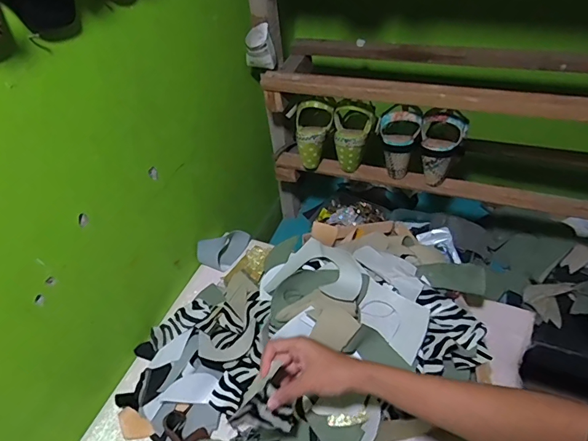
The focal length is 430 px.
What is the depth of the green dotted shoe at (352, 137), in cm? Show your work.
Opposite edges: (352, 101), (352, 173)
Real size across the line of sight: about 14.6 cm
Size in the image = 173 - 101 = 72 px
Distance from the camera = focal length * real size / size in the image = 430 * 14.6 / 72 = 87.2 cm
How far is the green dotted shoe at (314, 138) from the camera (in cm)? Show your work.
Opposite edges: (313, 98), (313, 170)
Real size across the line of sight: about 15.0 cm
Size in the image = 170 - 98 = 72 px
Distance from the camera = focal length * real size / size in the image = 430 * 15.0 / 72 = 89.6 cm
